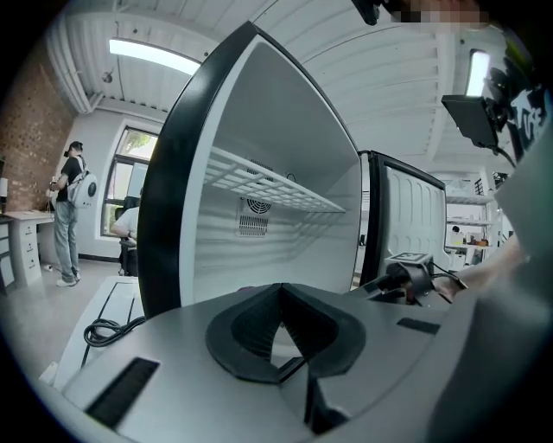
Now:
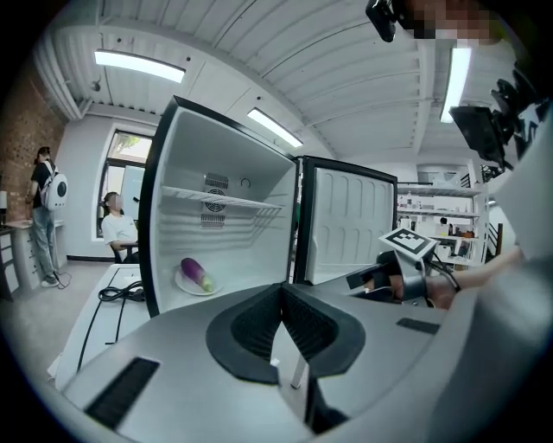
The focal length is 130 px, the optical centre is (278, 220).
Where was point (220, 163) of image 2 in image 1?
[272, 147]
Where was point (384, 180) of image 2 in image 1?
[436, 186]
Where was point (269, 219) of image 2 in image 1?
[324, 226]
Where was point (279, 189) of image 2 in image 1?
[339, 188]
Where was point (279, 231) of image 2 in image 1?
[339, 241]
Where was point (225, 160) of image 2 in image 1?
[282, 143]
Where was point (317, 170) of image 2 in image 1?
[387, 169]
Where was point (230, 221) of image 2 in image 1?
[273, 226]
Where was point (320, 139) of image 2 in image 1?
hidden
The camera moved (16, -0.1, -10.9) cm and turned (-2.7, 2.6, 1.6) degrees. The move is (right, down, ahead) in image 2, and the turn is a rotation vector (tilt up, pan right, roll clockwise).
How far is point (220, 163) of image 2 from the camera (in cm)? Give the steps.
Same point in image 1: (272, 147)
Lens distortion: too large to triangulate
Depth ≈ 39.7 cm
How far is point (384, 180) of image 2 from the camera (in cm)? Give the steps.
Same point in image 1: (436, 186)
Lens distortion: too large to triangulate
Depth ≈ 42.6 cm
